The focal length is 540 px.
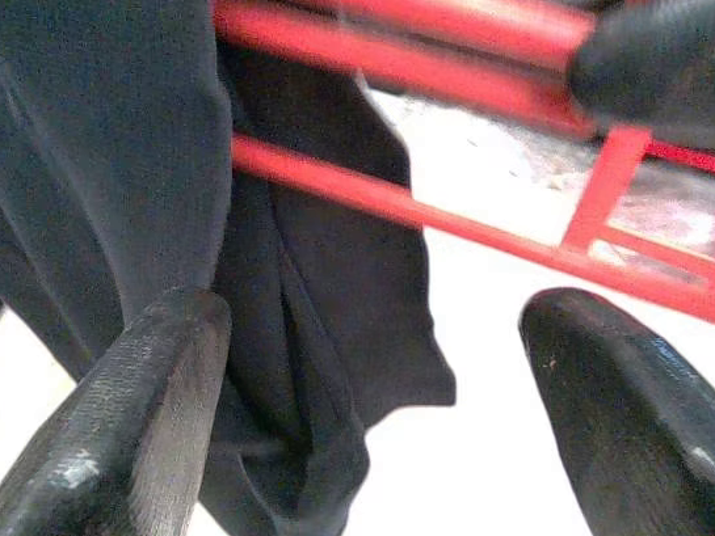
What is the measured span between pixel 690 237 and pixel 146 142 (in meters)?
1.168

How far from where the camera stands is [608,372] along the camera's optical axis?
2.86 inches

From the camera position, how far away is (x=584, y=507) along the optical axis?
7.8 cm

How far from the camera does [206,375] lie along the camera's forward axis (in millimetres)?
81

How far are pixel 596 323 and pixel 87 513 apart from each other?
72 mm

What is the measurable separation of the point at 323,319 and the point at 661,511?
0.152m

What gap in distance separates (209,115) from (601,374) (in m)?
0.096

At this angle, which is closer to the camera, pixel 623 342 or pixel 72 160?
pixel 623 342

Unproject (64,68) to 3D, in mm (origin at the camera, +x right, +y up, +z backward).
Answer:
(-65, 44, -116)

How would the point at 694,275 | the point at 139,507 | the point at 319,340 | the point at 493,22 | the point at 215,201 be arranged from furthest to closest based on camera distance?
the point at 694,275, the point at 319,340, the point at 215,201, the point at 493,22, the point at 139,507

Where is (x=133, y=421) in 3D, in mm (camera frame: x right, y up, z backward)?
(-26, -17, -59)

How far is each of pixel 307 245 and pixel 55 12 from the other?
97 millimetres

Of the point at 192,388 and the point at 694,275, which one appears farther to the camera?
the point at 694,275

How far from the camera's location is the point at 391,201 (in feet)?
0.489

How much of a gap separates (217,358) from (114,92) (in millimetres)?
72

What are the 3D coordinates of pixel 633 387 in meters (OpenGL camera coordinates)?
(0.035, -0.015, -0.068)

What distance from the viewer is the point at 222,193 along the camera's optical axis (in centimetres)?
13.1

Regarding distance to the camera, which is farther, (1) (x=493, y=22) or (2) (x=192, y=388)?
(1) (x=493, y=22)

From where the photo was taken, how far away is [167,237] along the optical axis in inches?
5.57

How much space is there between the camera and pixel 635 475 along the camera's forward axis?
0.065m

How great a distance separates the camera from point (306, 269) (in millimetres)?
187

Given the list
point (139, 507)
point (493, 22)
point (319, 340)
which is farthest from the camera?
point (319, 340)

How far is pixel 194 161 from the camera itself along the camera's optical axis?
0.128 metres
